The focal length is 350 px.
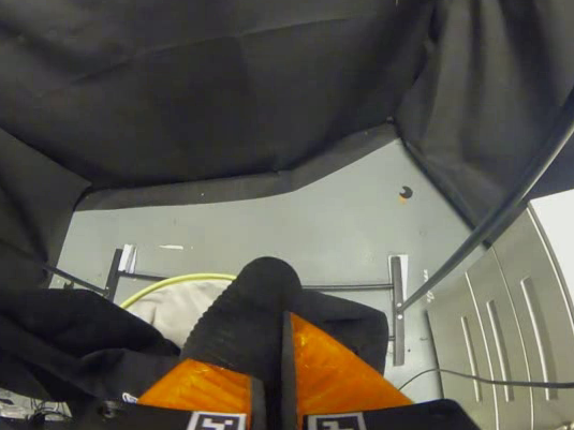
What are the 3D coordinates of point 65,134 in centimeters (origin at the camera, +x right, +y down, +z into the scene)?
(-62.4, -23.8, 80.0)

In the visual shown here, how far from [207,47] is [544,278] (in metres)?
0.826

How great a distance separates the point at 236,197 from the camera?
3.509 ft

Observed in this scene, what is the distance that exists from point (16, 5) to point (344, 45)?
84.7 cm

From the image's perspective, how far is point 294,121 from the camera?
0.965m

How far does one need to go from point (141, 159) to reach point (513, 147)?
1.078 metres

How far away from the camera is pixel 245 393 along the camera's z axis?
0.090m

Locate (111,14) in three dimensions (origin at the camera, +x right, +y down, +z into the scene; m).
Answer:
(-0.395, -0.493, 0.565)

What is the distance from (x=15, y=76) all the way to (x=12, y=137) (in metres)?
0.217

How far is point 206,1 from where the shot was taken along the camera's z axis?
60.1 cm

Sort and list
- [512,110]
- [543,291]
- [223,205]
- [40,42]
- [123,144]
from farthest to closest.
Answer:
[223,205] → [123,144] → [512,110] → [40,42] → [543,291]

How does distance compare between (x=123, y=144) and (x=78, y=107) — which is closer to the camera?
(x=78, y=107)

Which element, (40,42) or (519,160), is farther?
(519,160)

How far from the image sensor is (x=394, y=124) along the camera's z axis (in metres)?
1.142

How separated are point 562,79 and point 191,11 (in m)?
0.884

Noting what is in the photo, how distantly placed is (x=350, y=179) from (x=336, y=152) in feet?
0.381

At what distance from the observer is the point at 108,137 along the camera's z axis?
85.3 cm

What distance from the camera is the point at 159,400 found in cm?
8.1

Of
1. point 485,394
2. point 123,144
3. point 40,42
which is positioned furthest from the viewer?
point 123,144

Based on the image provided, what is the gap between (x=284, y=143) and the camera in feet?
3.377

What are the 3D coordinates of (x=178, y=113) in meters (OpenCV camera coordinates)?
(-0.290, -0.303, 0.846)

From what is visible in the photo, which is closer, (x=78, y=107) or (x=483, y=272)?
(x=483, y=272)

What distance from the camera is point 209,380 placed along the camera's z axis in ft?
0.310
